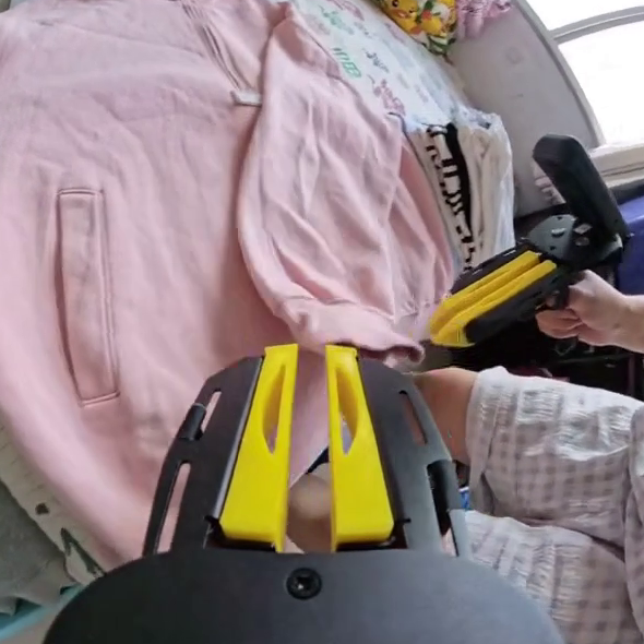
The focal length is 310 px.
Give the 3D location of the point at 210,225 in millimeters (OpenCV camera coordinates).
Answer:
(-111, -98, 288)

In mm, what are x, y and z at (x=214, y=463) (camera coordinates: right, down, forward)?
(-28, 36, 71)

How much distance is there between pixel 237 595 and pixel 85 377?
216 millimetres

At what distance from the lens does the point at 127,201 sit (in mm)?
230

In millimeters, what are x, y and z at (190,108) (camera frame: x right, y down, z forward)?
(-142, -239, 276)

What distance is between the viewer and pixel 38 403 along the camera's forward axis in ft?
0.488

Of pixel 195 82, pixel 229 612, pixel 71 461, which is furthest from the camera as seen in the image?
pixel 195 82

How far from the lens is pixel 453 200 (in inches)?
22.53

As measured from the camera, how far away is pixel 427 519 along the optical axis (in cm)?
5.9

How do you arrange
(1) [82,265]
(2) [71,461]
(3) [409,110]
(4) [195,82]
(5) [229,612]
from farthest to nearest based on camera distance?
(3) [409,110], (4) [195,82], (1) [82,265], (2) [71,461], (5) [229,612]

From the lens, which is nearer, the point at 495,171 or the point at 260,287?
the point at 260,287

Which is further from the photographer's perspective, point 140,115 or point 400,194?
point 400,194

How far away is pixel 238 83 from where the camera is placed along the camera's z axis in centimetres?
32.6

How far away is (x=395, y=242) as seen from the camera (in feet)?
1.565

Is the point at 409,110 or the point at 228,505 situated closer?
the point at 228,505

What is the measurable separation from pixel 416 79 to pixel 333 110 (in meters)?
0.716

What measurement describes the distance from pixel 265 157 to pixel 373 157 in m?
0.217

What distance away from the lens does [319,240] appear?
1.227 ft

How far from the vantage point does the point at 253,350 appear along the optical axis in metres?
0.293

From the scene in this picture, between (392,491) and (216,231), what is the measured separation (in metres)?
0.290

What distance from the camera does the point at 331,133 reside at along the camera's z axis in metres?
0.420

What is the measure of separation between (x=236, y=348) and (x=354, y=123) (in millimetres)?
419

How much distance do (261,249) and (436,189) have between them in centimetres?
43.4
